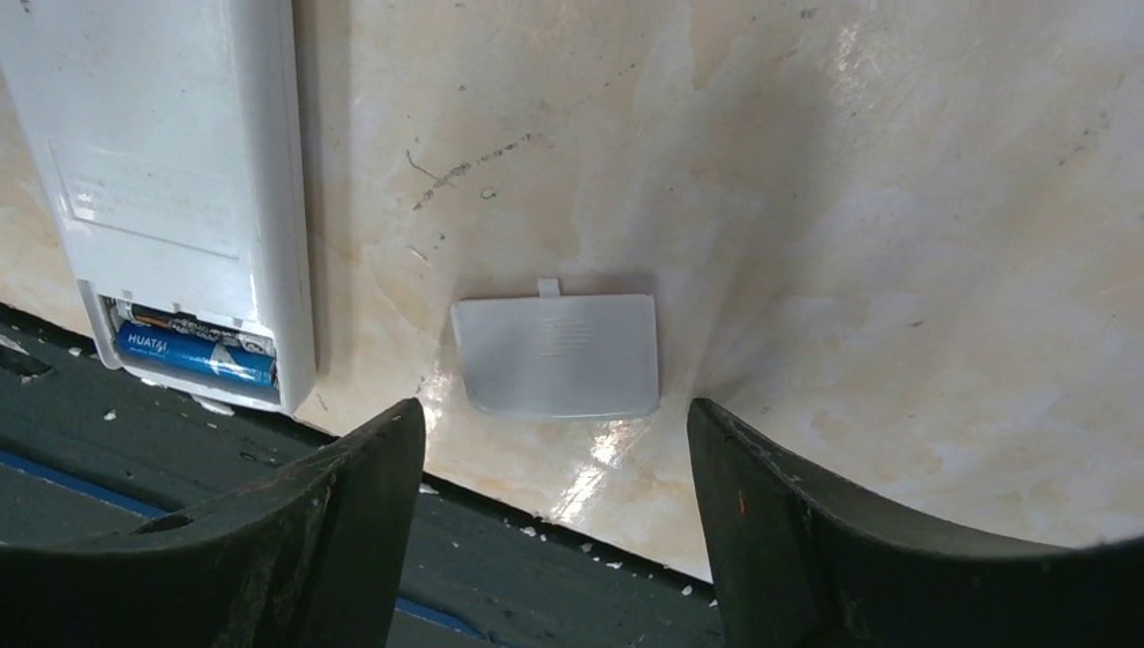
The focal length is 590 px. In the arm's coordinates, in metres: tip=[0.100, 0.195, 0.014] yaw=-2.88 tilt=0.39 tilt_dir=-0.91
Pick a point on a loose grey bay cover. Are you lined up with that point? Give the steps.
Loose grey bay cover: pixel (559, 355)
Where the gripper would land: (560, 394)
Gap right in the image ≈ 0.000 m
Gap up in the image ≈ 0.012 m
Image right, in the arm's axes = (cos(yaw), sin(yaw)) = (cos(-2.88), sin(-2.88)) = (-0.966, -0.259)
Image up, in the arm's axes = (-sin(yaw), cos(yaw)) = (0.259, -0.966)
Move = gap right · image right + gap up · image up = 0.000 · (-0.966, -0.259) + 0.012 · (0.259, -0.966) = (0.003, -0.012) m
Target = tip + move = (0.100, 0.195) + (0.003, -0.012) = (0.103, 0.183) m
Distance to move = √(0.003² + (-0.012)²) = 0.012 m
Lined up (within 0.02 m)? 0.012 < 0.02, so yes
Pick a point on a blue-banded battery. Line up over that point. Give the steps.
Blue-banded battery: pixel (196, 355)
Where the gripper would land: (560, 394)
Gap right in the image ≈ -0.093 m
Gap up in the image ≈ 0.011 m
Image right, in the arm's axes = (cos(yaw), sin(yaw)) = (cos(-2.88), sin(-2.88)) = (-0.966, -0.259)
Image up, in the arm's axes = (-sin(yaw), cos(yaw)) = (0.259, -0.966)
Move = gap right · image right + gap up · image up = -0.093 · (-0.966, -0.259) + 0.011 · (0.259, -0.966) = (0.093, 0.013) m
Target = tip + move = (0.100, 0.195) + (0.093, 0.013) = (0.193, 0.208) m
Distance to move = √(0.093² + 0.013²) = 0.094 m
Lined up to begin with (within 0.02 m)? 0.094 ≥ 0.02, so no
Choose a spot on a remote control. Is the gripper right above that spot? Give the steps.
Remote control: pixel (162, 177)
Where the gripper would land: (560, 394)
Gap right in the image ≈ -0.078 m
Gap up in the image ≈ 0.059 m
Image right, in the arm's axes = (cos(yaw), sin(yaw)) = (cos(-2.88), sin(-2.88)) = (-0.966, -0.259)
Image up, in the arm's axes = (-sin(yaw), cos(yaw)) = (0.259, -0.966)
Move = gap right · image right + gap up · image up = -0.078 · (-0.966, -0.259) + 0.059 · (0.259, -0.966) = (0.091, -0.037) m
Target = tip + move = (0.100, 0.195) + (0.091, -0.037) = (0.191, 0.158) m
Distance to move = √(0.091² + (-0.037)²) = 0.098 m
Lined up (within 0.02 m)? 0.098 ≥ 0.02, so no
